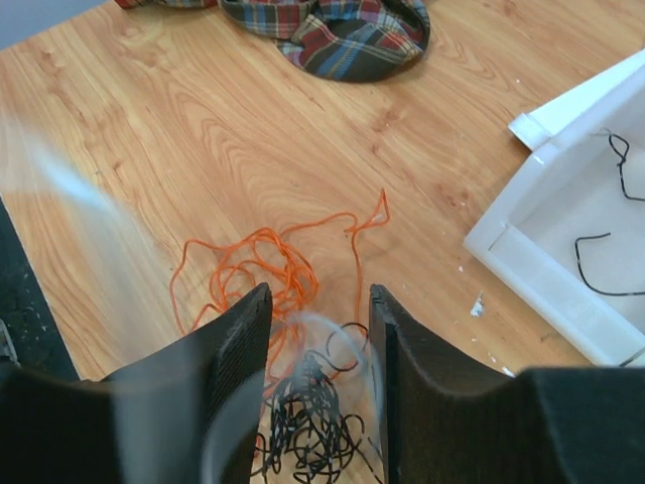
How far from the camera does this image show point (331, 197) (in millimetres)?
321

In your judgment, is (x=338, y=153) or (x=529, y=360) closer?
(x=529, y=360)

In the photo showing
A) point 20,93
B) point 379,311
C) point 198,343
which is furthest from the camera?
point 20,93

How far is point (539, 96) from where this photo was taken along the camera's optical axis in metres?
0.346

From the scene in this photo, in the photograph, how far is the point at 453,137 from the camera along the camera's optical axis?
0.335 m

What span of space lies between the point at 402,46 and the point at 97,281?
293mm

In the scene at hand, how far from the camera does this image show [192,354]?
0.288 feet

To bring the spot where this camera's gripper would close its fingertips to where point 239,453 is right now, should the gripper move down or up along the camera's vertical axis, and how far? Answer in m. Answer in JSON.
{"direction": "down", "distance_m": 0.029}

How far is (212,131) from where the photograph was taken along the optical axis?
1.188 feet

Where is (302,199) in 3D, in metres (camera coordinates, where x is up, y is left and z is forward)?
(0.032, 0.014, 0.323)

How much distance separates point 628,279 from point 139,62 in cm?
44.0

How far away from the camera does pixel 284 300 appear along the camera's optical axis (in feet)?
0.938

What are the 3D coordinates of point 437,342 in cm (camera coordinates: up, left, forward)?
(-2.2, -2.5, 9.4)

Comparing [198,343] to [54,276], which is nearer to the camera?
[198,343]

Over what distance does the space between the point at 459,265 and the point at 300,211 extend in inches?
4.64

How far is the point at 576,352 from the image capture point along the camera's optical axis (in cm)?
25.2

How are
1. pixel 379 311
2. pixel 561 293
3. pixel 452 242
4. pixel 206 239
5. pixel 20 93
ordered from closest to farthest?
pixel 379 311, pixel 561 293, pixel 452 242, pixel 206 239, pixel 20 93

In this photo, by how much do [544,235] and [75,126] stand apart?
38.9cm

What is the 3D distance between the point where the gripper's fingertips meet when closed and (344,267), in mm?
145

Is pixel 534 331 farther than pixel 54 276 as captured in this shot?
No

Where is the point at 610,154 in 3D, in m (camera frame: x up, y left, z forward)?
(0.064, -0.211, 0.308)

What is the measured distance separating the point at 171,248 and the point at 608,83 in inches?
13.73

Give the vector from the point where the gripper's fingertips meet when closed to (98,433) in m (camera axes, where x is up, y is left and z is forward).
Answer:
(-0.002, 0.024, -0.102)

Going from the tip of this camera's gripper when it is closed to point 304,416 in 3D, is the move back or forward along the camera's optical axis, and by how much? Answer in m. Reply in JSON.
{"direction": "forward", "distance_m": 0.091}

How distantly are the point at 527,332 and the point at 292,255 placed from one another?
15.8 cm

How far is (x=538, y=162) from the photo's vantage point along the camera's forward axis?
0.740ft

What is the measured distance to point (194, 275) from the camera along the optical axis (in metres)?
0.302
